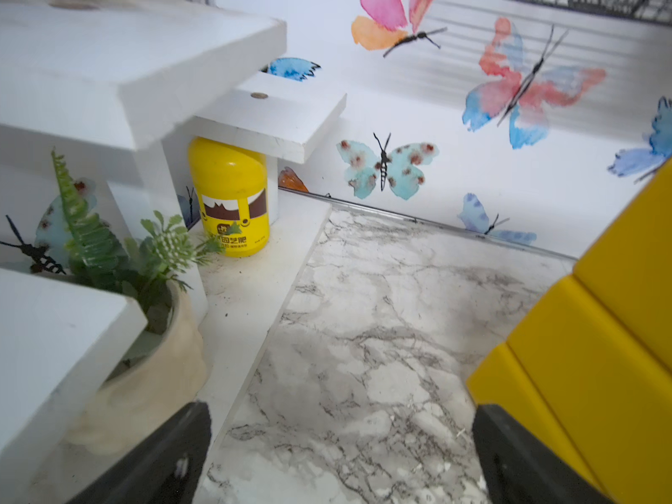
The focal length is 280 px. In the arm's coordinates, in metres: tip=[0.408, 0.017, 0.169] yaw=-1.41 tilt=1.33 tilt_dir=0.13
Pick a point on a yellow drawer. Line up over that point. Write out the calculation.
Yellow drawer: pixel (657, 450)
Going straight down, the gripper lands: below the picture
Offset right in the picture ≈ 0.162 m
Offset up in the picture ≈ 0.008 m
Picture right, in the arm's axes = (cos(yaw), sin(yaw)) = (cos(-1.41), sin(-1.41)) = (0.160, -0.987)
Picture up, in the arm's axes = (-sin(yaw), cos(yaw)) = (0.987, 0.160)
Move = offset right × picture right + offset up × picture up = 0.162 × (0.160, -0.987) + 0.008 × (0.987, 0.160) = (0.034, -0.159) m
New position = tip + move = (0.408, 0.017) + (0.034, -0.159) = (0.442, -0.142) m
Length of the move = √(0.034² + (-0.159)²) = 0.163 m
Already lined up (within 0.02 m)? 0.163 ≥ 0.02, so no
